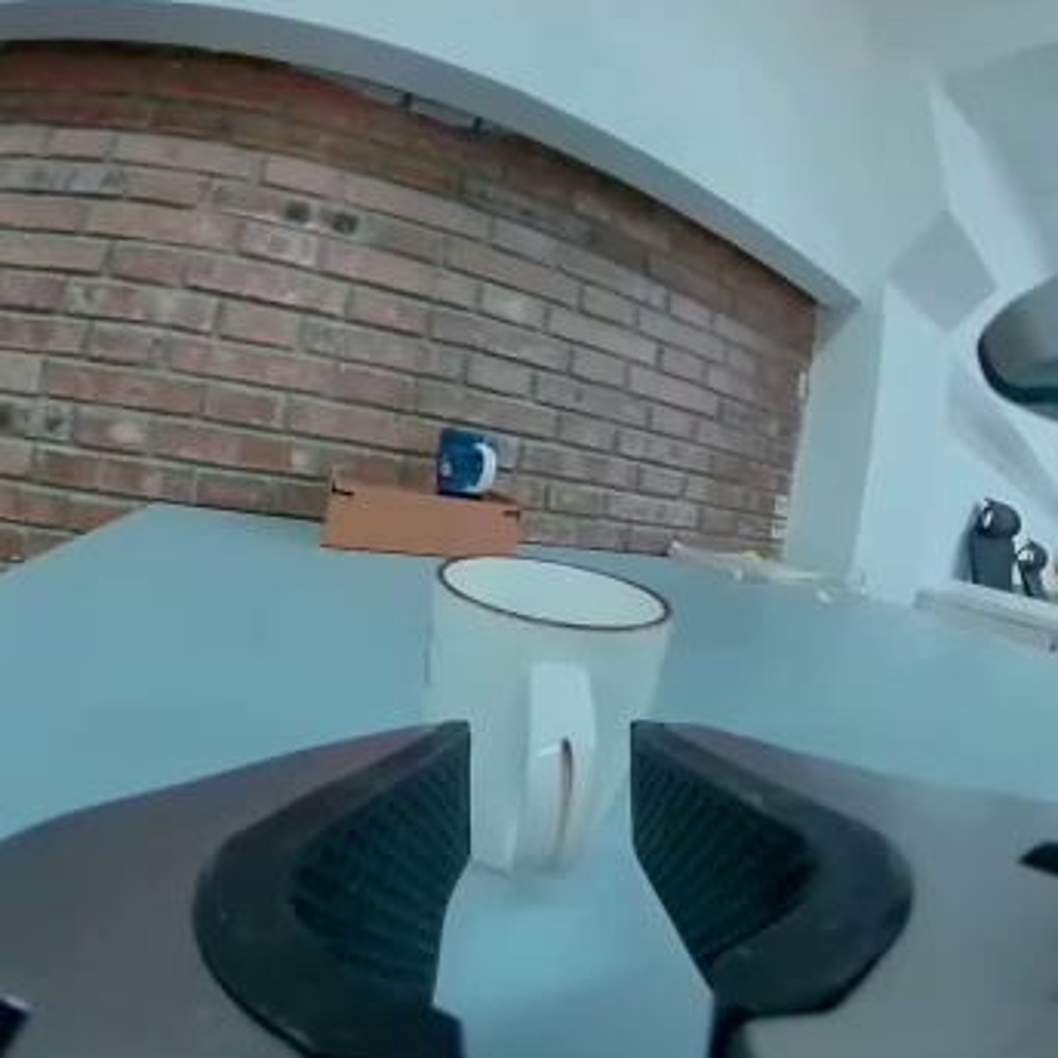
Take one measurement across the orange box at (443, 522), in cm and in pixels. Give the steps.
Physical size: about 23.1 cm
Edge pixels: (326, 513), (516, 529)
Size in the image = sqrt((516 - 326)^2 + (529 - 513)^2) = 191 px
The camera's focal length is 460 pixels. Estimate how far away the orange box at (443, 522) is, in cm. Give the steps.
Depth = focal length * physical size / size in the image = 460 * 23.1 / 191 = 55.6 cm
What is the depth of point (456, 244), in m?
0.657
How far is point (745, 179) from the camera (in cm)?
71.0
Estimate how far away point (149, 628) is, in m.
0.223
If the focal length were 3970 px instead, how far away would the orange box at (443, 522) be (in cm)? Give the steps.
Depth = focal length * physical size / size in the image = 3970 * 23.1 / 191 = 480.1 cm
